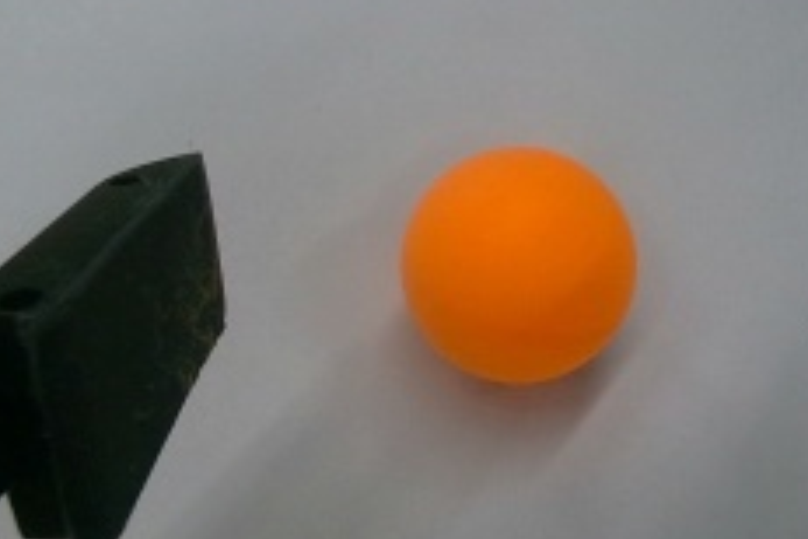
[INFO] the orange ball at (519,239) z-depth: 11.3 centimeters
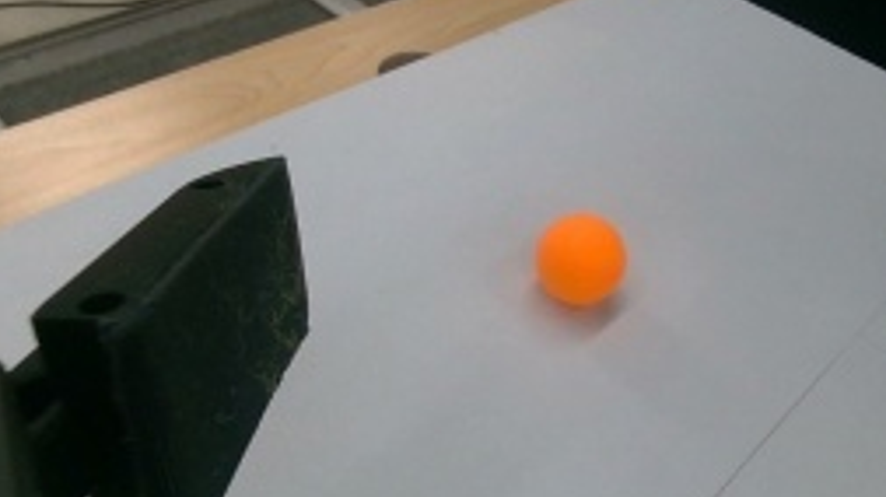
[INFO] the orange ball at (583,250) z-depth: 31.9 centimeters
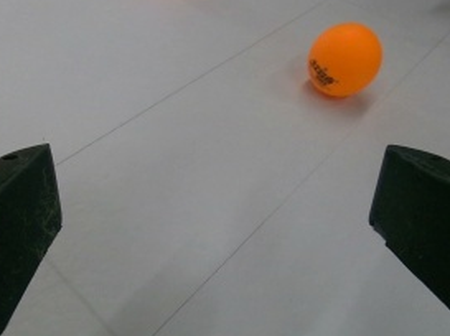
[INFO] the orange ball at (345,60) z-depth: 19.2 centimeters
